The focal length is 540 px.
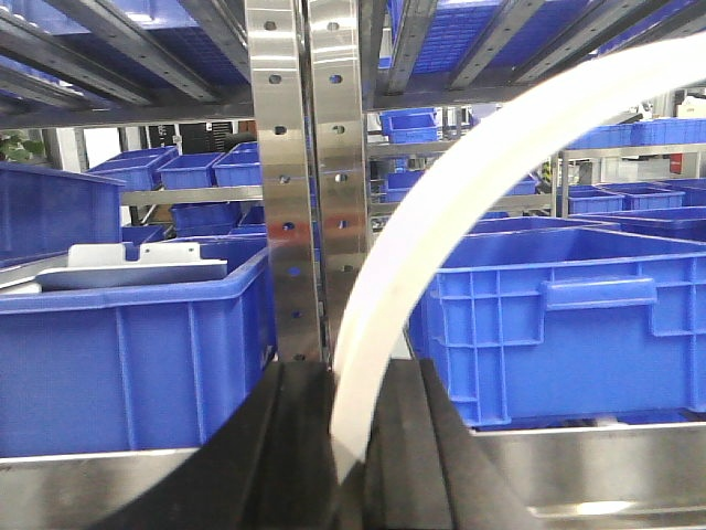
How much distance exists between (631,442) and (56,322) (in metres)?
0.53

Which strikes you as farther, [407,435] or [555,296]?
[555,296]

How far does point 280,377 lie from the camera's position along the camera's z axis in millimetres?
103

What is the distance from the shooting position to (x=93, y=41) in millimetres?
818

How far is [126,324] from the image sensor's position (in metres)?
0.47

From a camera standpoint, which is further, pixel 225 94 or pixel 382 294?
pixel 225 94

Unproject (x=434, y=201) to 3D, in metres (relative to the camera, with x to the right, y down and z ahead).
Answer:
(0.015, -0.006, 0.087)

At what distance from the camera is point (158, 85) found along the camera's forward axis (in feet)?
3.71

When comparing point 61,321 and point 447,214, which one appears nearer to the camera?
point 447,214

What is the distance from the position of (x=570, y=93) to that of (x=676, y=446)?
1.847 ft

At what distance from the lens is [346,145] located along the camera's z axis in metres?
0.53

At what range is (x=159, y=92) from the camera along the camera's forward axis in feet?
3.84

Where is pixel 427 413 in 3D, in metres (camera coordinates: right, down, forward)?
(0.014, 0.029, 0.090)

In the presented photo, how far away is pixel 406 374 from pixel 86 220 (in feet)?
3.62

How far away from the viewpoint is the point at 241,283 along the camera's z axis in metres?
0.47

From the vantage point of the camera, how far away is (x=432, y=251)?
3.38 inches

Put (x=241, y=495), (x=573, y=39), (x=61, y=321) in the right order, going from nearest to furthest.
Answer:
(x=241, y=495) → (x=61, y=321) → (x=573, y=39)

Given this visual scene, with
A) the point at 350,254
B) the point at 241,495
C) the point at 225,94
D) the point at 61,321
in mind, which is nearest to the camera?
the point at 241,495

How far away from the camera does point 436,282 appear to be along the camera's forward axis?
52.0cm

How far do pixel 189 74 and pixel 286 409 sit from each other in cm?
100.8

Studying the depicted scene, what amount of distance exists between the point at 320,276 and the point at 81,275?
225 millimetres

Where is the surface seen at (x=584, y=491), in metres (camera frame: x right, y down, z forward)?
(0.234, 0.244, 0.523)

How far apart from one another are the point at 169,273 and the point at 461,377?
28.6 cm
